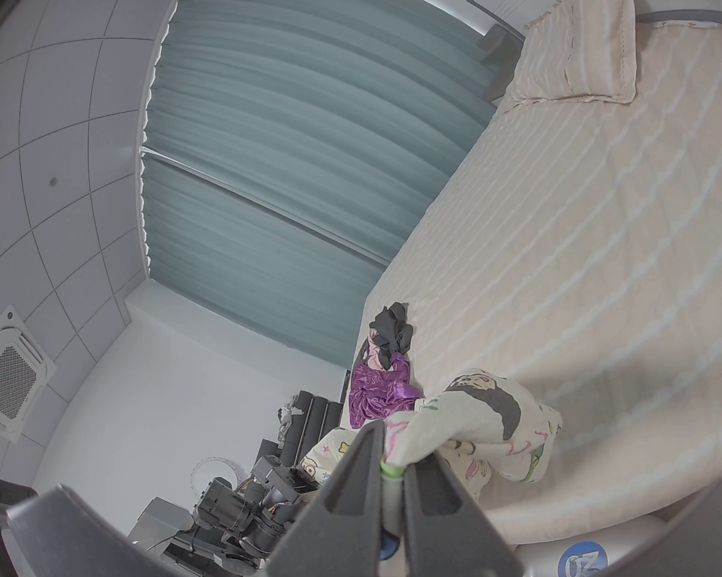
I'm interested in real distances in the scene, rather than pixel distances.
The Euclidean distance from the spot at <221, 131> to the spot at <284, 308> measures 1.71 m.
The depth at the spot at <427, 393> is 0.56 m.
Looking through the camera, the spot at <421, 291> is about 0.91 m away.
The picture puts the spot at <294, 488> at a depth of 0.21 m.
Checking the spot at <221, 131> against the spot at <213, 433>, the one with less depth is the spot at <221, 131>.
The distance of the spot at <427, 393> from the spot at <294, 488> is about 0.43 m.
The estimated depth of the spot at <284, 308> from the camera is 2.44 m.
